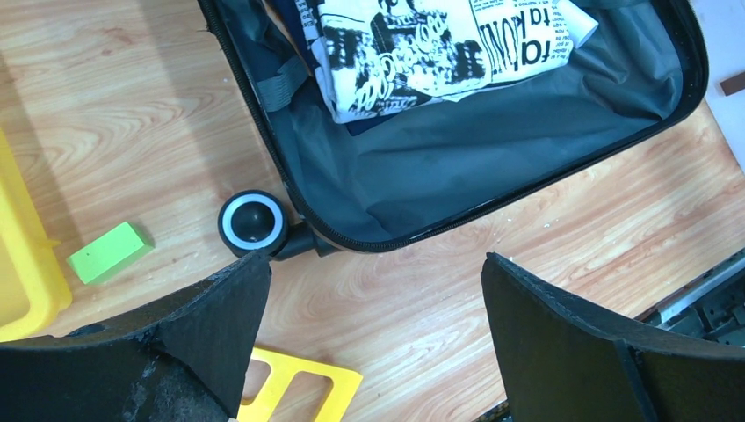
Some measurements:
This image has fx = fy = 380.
(1) If the luggage were turned to face the small green block @ [119, 246], would it be facing to the right or left in the photo?
Solution: left
(2) From the camera's view, to which side is the wheel displaced from the gripper, left or right?
Solution: left
(3) Should a planner that only sees the right half of the picture be able to grasp the wheel?
Solution: no
(4) One person says the luggage is left of the small green block @ [119, 246] in the camera view; another says right. Which word did the correct person use: right or left?
Solution: right
